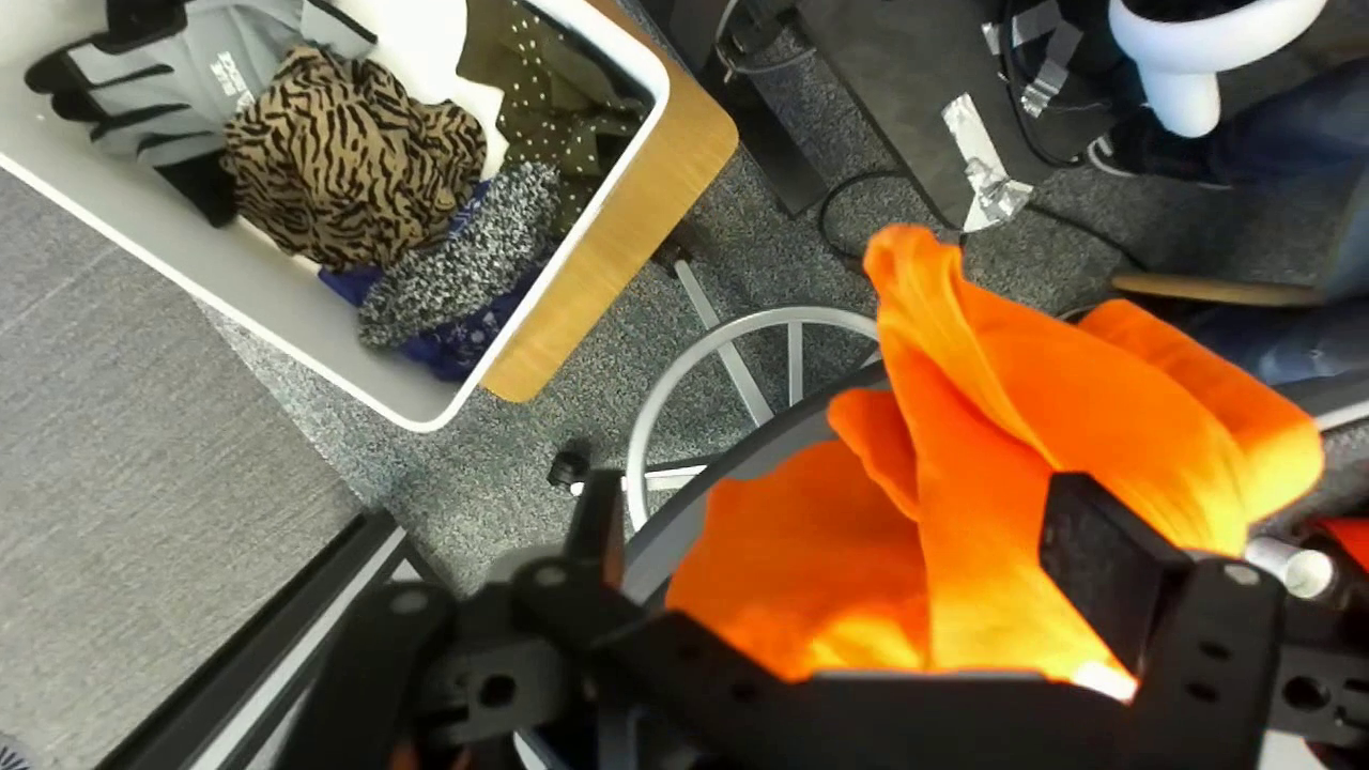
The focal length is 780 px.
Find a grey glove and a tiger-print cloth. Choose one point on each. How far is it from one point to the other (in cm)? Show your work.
Grey glove: pixel (158, 87), depth ≈ 54.4 cm
Tiger-print cloth: pixel (354, 162), depth ≈ 58.4 cm
Gap across the image ≈ 12.5 cm
Depth gap = 58.4 − 54.4 = 4.0 cm
Total distance = √(gap across the image² + depth gap²) = √(12.5² + 4.0²) = 13.1 cm
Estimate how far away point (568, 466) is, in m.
1.38
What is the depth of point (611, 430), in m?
1.40
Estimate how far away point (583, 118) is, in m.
0.58
